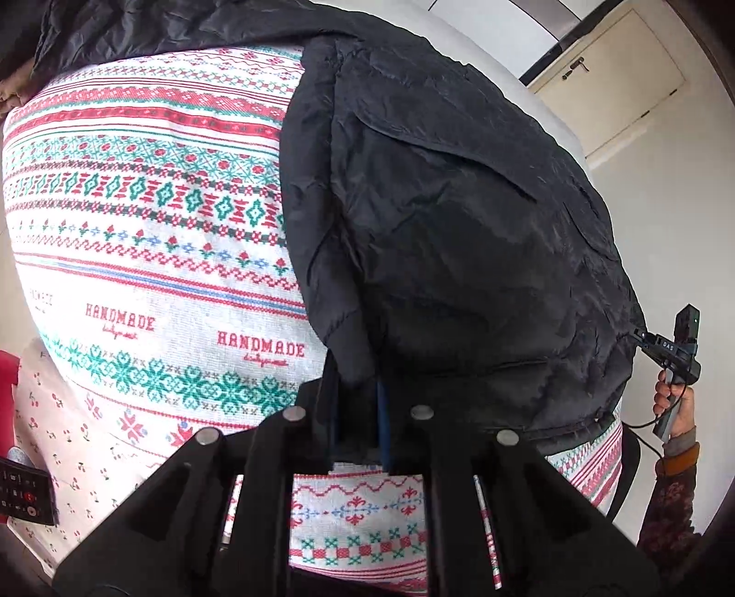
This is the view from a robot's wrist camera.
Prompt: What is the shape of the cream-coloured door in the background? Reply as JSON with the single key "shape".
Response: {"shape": "rectangle"}

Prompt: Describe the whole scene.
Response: A black puffer jacket lies on a white cloth covered in colourful woven-style patterns, with a black gripper in the foreground. On the right, a hand holds another gripper device against the edge of the jacket. A pale wall and a door are in the background.

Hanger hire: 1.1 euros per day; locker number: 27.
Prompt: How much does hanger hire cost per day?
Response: 1.1 euros

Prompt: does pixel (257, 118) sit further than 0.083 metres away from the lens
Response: yes

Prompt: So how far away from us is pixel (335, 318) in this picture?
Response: 0.118 metres

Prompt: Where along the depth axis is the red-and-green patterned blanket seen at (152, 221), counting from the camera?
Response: 0.115 metres

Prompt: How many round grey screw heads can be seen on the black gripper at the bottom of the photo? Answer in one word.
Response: Four

